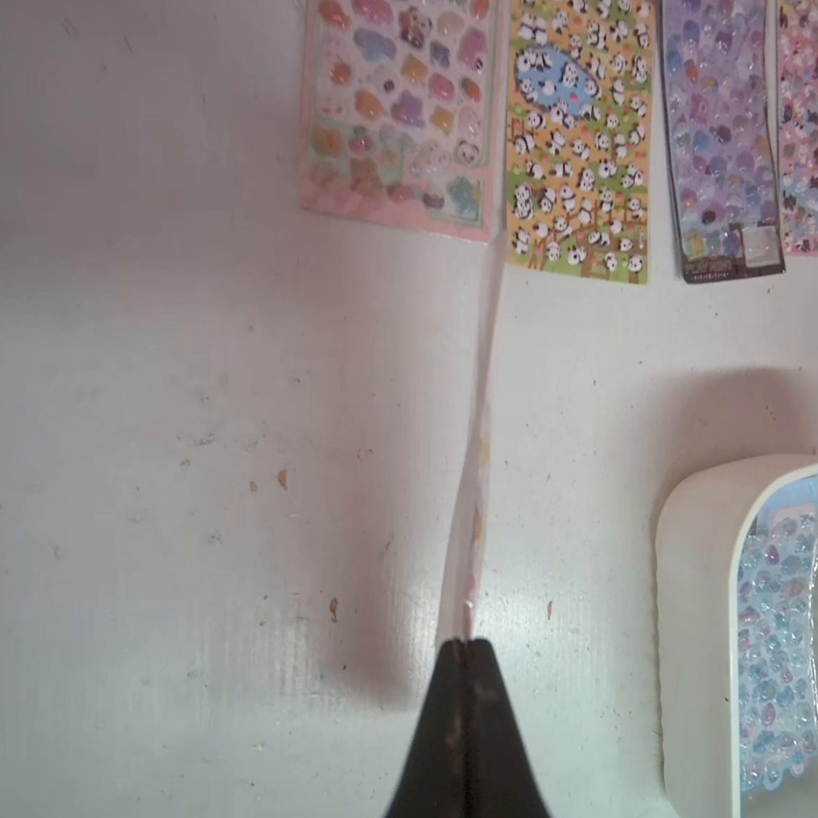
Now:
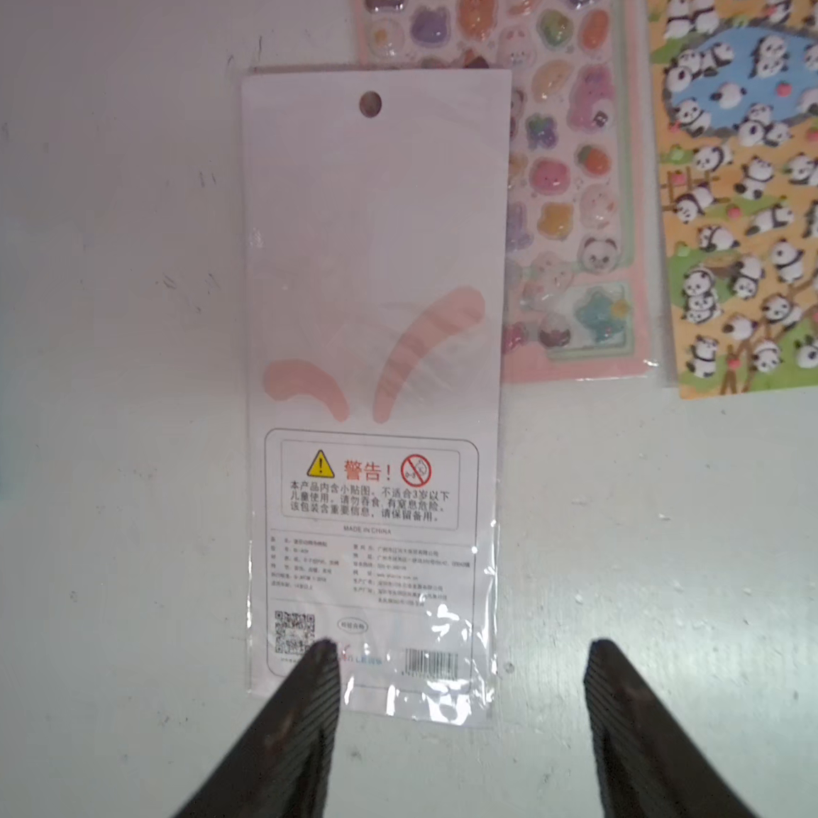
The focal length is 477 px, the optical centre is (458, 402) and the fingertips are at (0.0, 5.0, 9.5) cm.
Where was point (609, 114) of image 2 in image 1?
[483, 63]
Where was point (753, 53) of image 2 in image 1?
[562, 68]
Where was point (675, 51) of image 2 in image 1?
[523, 45]
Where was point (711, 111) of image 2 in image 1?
[538, 91]
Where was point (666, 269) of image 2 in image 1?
[506, 179]
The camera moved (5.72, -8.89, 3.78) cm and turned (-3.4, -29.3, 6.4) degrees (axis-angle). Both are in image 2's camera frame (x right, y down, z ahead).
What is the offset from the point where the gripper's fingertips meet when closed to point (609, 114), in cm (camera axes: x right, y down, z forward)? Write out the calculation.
Same point in image 1: (483, 63)
Lens distortion: small, but non-square pixels can throw off triangulation
Depth ≈ 16.0 cm
Right of the camera ≈ 5.1 cm
Down from the camera ≈ -9.1 cm
From the fingertips = (right, down, depth) − fingertips = (5.1, -9.1, 16.0) − (0.0, 5.0, 9.5) = (5.1, -14.1, 6.5) cm
Between the fingers? no
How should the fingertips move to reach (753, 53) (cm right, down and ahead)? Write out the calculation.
Same point in image 1: (562, 68)
Lens distortion: small, but non-square pixels can throw off triangulation
Depth ≈ 15.4 cm
Right of the camera ≈ 9.6 cm
Down from the camera ≈ -10.6 cm
From the fingertips = (right, down, depth) − fingertips = (9.6, -10.6, 15.4) − (0.0, 5.0, 9.5) = (9.6, -15.6, 5.9) cm
Between the fingers? no
